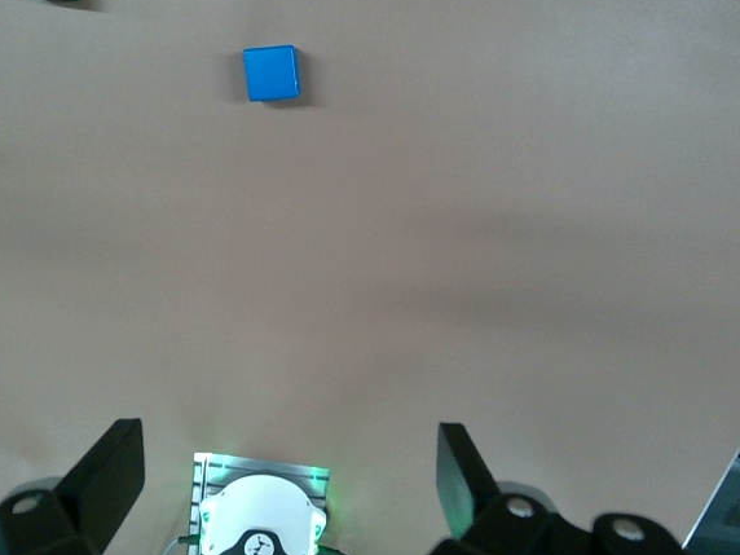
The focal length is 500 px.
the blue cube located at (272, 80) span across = 4.9 centimetres.
